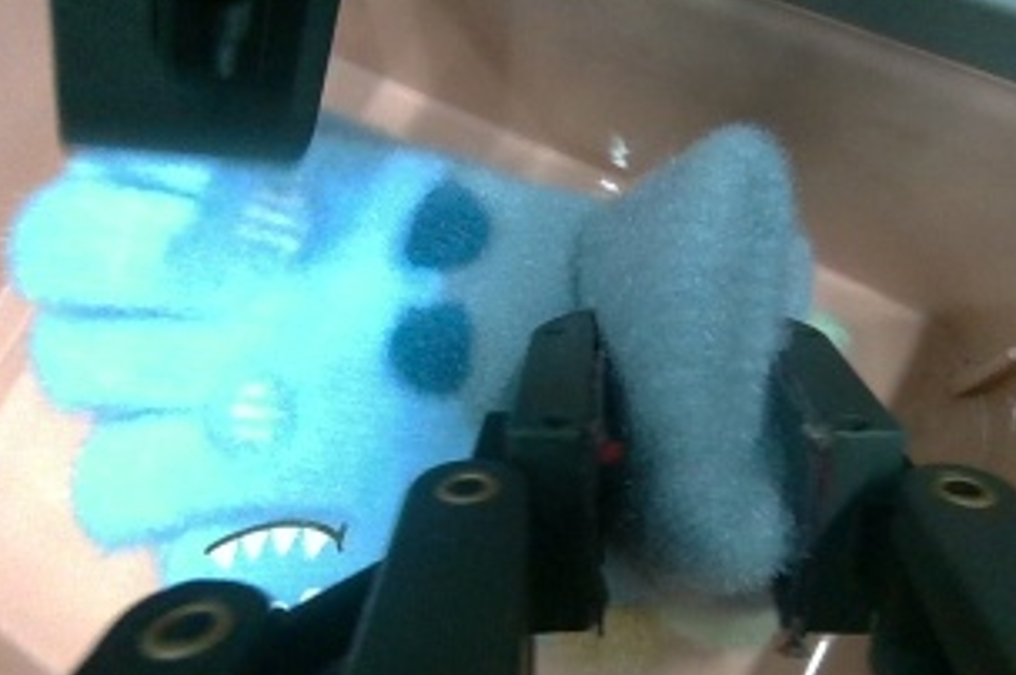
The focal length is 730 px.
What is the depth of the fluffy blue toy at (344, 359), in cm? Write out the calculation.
True size ≈ 9.9 cm
Edge pixels: (33, 367), (775, 350)
Size in pixels = √((775 − 33)² + (367 − 350)²) = 742 px
Distance from the camera = focal length × true size / size in pixels = 730 × 9.9 / 742 = 9.7 cm
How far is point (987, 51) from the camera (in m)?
0.085
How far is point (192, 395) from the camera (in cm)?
9.6
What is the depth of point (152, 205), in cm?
9.3
